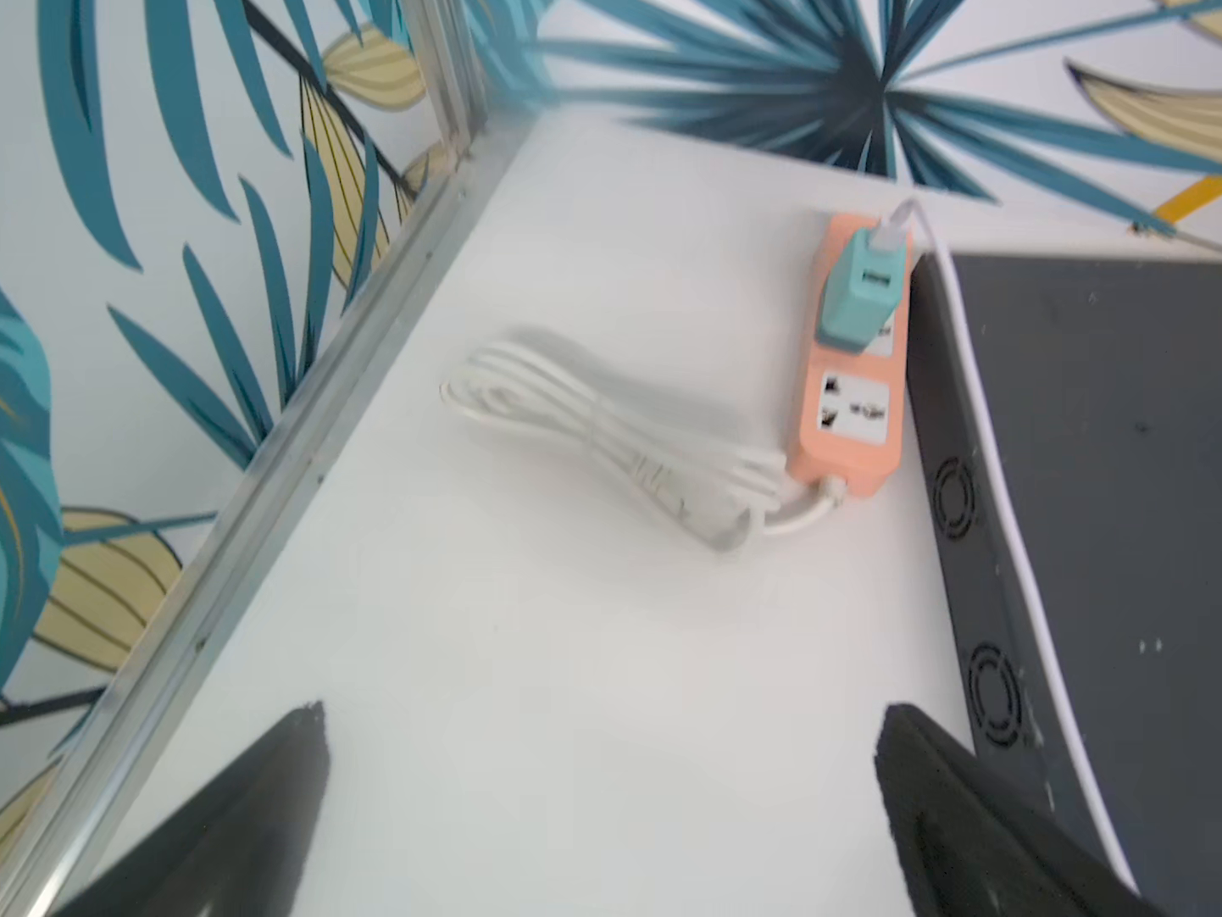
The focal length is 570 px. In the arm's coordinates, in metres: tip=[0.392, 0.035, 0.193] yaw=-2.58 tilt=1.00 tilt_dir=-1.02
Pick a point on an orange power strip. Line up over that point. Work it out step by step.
Orange power strip: pixel (849, 392)
Where the gripper would land: (597, 748)
Error right in the picture ~ 0.128 m
Error up in the picture ~ 0.145 m
Picture right, in the arm's axes = (cos(yaw), sin(yaw)) = (cos(-2.58), sin(-2.58)) = (-0.846, -0.533)
Picture up, in the arm's axes = (-sin(yaw), cos(yaw)) = (0.533, -0.846)
Move = error right * picture right + error up * picture up = 0.128 * (-0.846, -0.533) + 0.145 * (0.533, -0.846) = (-0.031, -0.191) m
Goal = tip + move = (0.392, 0.035) + (-0.031, -0.191) = (0.361, -0.156) m
Distance to move = sqrt((-0.031)**2 + (-0.191)**2) = 0.193 m
Lined up already (within 0.02 m)? 0.193 >= 0.02, so no
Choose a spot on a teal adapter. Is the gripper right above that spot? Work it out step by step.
Teal adapter: pixel (862, 287)
Where the gripper would land: (597, 748)
Error right in the picture ~ 0.123 m
Error up in the picture ~ 0.172 m
Picture right, in the arm's axes = (cos(yaw), sin(yaw)) = (cos(-2.58), sin(-2.58)) = (-0.846, -0.533)
Picture up, in the arm's axes = (-sin(yaw), cos(yaw)) = (0.533, -0.846)
Move = error right * picture right + error up * picture up = 0.123 * (-0.846, -0.533) + 0.172 * (0.533, -0.846) = (-0.012, -0.211) m
Goal = tip + move = (0.392, 0.035) + (-0.012, -0.211) = (0.380, -0.176) m
Distance to move = sqrt((-0.012)**2 + (-0.211)**2) = 0.211 m
Lined up (within 0.02 m)? 0.211 >= 0.02, so no
